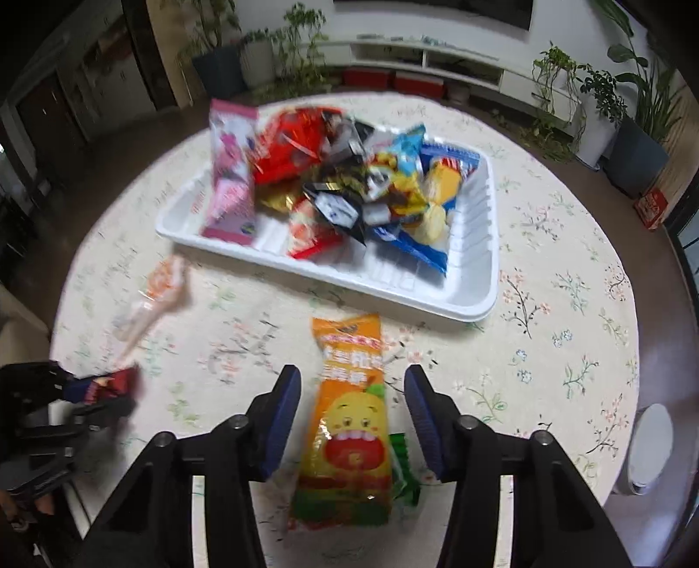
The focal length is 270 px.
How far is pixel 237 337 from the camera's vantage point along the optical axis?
0.17 m

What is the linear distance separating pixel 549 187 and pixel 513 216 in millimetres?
113

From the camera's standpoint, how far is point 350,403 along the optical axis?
0.393 feet

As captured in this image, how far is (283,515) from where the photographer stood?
4.59 inches

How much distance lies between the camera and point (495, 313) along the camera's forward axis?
173mm

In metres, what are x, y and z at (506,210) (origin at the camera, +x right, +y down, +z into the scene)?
(0.155, -0.092, 0.221)

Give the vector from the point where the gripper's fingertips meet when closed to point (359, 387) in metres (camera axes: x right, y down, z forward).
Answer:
(0.003, 0.005, -0.002)

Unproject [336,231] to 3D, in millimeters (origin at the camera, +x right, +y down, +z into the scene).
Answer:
(-10, -49, 180)

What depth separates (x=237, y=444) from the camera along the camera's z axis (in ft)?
0.21

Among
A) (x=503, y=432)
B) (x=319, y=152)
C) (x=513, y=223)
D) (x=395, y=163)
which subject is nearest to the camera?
(x=503, y=432)

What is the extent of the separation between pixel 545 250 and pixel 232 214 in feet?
0.88

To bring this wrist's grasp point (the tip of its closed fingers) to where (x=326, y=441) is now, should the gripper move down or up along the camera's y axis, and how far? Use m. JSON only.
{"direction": "down", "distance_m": 0.025}

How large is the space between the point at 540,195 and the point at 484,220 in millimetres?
138

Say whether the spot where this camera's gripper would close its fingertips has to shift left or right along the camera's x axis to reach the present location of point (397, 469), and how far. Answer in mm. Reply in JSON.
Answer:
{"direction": "right", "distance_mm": 21}

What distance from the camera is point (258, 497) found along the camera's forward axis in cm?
12.2

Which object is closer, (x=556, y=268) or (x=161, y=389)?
(x=161, y=389)

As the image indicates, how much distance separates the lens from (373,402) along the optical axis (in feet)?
0.40

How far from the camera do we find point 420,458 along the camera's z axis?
5.20 inches

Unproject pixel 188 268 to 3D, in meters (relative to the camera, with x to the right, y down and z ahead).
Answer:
(-0.141, -0.029, 0.201)

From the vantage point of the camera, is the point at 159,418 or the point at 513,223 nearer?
the point at 159,418

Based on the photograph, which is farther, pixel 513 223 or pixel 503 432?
pixel 513 223

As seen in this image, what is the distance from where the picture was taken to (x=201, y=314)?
0.18 m

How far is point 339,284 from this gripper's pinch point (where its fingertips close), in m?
0.05

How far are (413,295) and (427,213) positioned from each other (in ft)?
0.21

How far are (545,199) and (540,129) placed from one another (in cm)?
161.9

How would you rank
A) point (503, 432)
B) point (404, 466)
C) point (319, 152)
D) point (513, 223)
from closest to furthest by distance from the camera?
point (404, 466), point (503, 432), point (319, 152), point (513, 223)

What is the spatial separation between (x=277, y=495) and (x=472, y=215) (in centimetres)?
25.2
